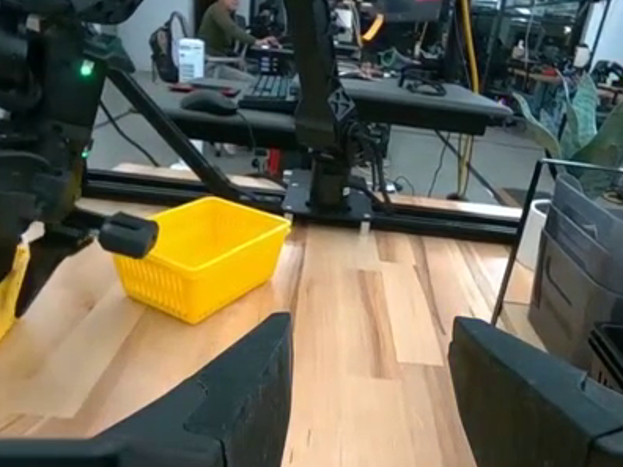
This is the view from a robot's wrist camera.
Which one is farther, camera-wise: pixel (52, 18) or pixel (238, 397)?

pixel (52, 18)

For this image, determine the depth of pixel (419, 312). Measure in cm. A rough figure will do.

52 centimeters

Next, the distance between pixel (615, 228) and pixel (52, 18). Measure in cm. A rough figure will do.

38 centimeters

